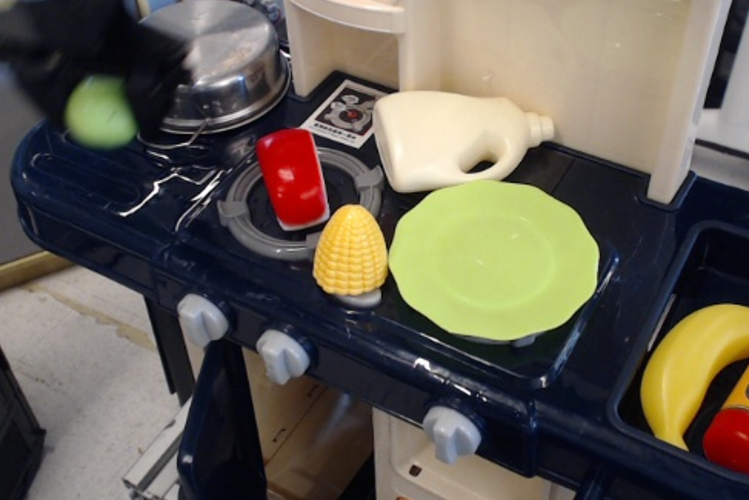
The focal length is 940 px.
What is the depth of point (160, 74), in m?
0.443
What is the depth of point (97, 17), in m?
0.417
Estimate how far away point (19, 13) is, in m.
0.433
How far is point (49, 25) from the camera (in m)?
0.414
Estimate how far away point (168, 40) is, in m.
0.428
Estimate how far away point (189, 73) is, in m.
0.443
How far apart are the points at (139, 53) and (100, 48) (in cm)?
1.7
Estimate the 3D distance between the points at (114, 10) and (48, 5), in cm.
3.6
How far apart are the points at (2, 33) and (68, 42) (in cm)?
3.3
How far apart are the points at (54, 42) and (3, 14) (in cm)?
3.2
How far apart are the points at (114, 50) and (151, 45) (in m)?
0.017
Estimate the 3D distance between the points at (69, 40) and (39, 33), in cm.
1.4
